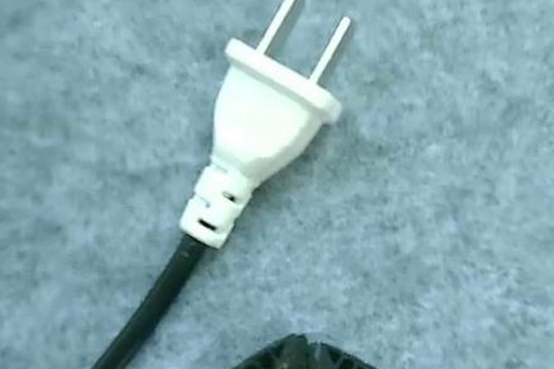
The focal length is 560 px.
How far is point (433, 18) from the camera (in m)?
0.125
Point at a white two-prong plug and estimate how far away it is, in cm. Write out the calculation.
Position in the image: (271, 109)
Edge pixels: (215, 108), (314, 134)
Span in pixels = sqrt((314 - 215)^2 + (134 - 108)^2) = 102 px
Actual span ≈ 2.0 cm
Distance = focal length * actual span / span in pixels = 560 * 2.0 / 102 = 11.0 cm
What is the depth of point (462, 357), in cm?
12.2
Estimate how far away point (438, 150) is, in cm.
12.4
